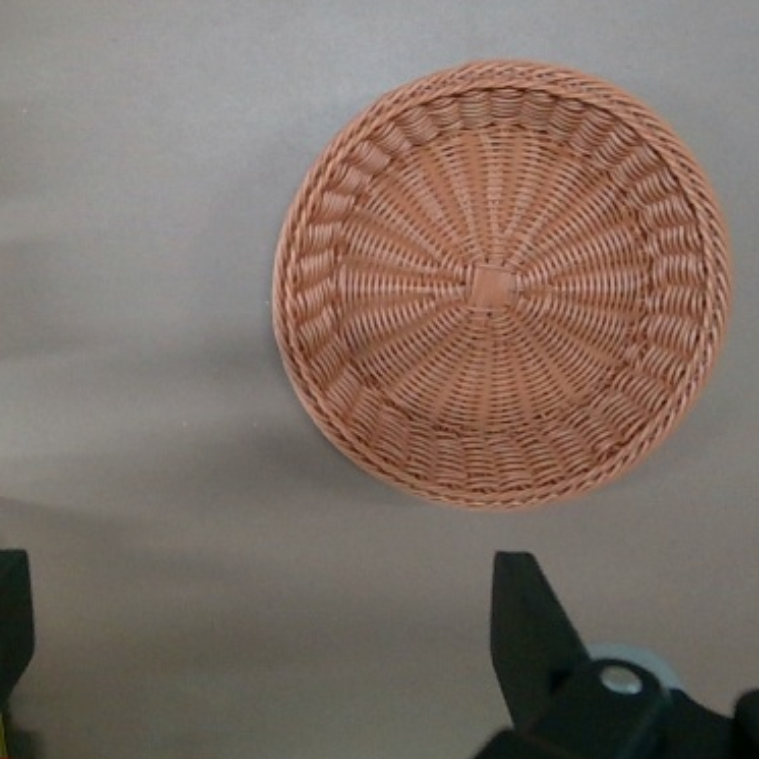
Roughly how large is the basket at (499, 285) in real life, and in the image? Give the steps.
Actual size ~ 29.1 cm
Edge pixels: (273, 284), (729, 284)
Size in the image = 729 - 273 = 456 px
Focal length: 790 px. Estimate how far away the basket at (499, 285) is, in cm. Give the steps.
Distance from the camera = focal length * actual size / size in the image = 790 * 29.1 / 456 = 50.4 cm
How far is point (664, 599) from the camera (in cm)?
59.4
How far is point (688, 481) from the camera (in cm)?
57.9
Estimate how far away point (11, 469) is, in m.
0.606
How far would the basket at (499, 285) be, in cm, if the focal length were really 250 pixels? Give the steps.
Distance from the camera = focal length * actual size / size in the image = 250 * 29.1 / 456 = 16.0 cm
